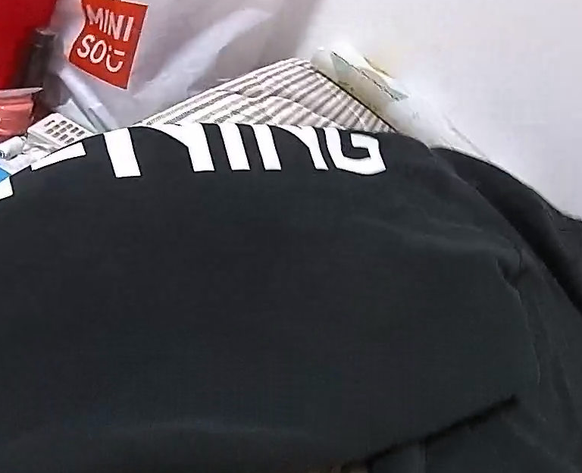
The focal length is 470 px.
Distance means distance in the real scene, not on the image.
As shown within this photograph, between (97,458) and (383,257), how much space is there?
0.161 metres

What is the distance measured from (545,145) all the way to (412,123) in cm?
15.2

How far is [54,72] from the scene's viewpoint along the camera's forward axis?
0.435 metres

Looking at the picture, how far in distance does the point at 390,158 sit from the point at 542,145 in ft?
0.755

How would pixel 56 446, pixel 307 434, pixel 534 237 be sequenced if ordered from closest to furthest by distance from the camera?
pixel 56 446 → pixel 307 434 → pixel 534 237

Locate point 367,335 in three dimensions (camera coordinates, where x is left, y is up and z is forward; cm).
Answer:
(-3.1, -3.9, 18.4)

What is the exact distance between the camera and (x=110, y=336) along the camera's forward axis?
5.08 inches

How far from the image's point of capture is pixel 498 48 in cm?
42.8

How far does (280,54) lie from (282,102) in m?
0.187

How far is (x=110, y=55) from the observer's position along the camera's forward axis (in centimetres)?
40.5

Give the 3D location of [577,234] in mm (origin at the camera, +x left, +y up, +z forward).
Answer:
(-309, 21, 444)

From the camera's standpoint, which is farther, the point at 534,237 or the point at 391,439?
the point at 534,237

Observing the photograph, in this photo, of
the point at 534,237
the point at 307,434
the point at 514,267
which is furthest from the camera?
the point at 534,237

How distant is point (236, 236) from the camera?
0.188m

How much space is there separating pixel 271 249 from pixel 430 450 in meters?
0.106

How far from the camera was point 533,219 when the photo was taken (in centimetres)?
42.3

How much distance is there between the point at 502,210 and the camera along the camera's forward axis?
41.2cm

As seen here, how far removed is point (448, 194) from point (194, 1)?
10.93 inches

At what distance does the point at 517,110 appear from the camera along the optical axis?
0.448m

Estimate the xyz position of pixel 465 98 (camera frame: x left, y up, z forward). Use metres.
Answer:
(-0.181, 0.155, 0.461)

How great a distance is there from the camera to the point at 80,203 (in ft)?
0.517

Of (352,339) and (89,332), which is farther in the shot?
(352,339)

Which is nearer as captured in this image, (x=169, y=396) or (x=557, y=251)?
(x=169, y=396)
